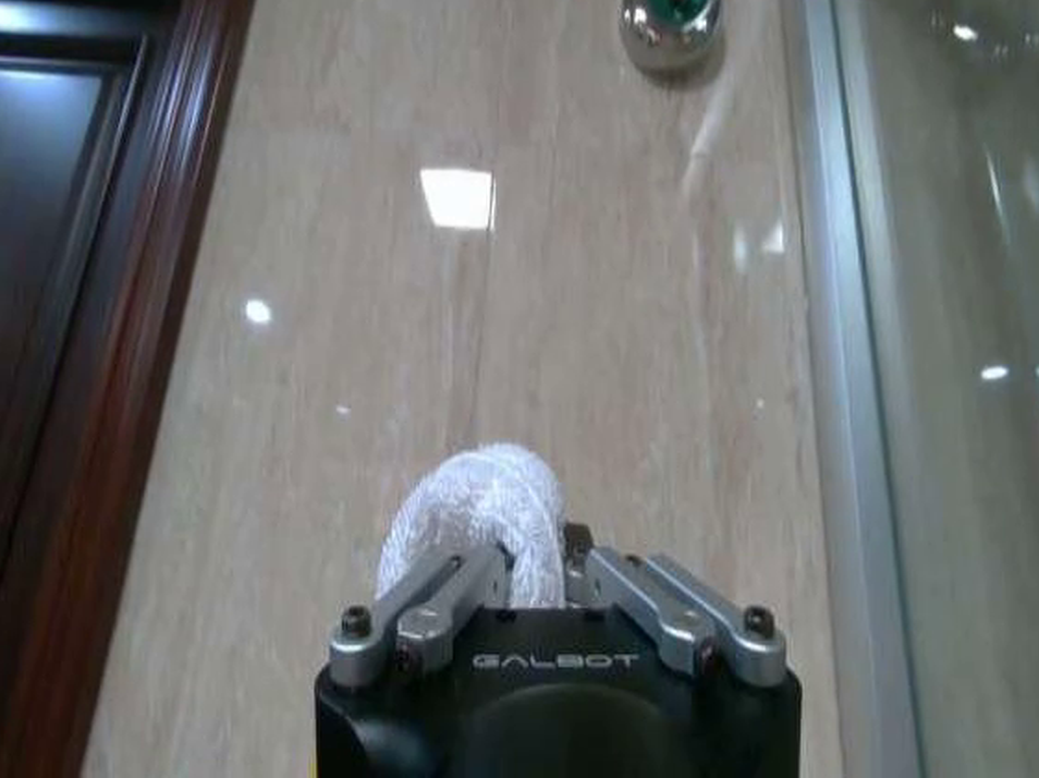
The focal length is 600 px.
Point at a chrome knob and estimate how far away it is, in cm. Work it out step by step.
Position in the image: (672, 12)
Endpoints: (620, 14), (720, 14)
Size in pixels = 720 - 620 = 100 px
True size ≈ 8.4 cm
Depth = focal length · true size / size in pixels = 600 · 8.4 / 100 = 50.4 cm
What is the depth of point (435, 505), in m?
0.189
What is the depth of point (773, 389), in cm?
44.3
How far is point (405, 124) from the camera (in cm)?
51.7
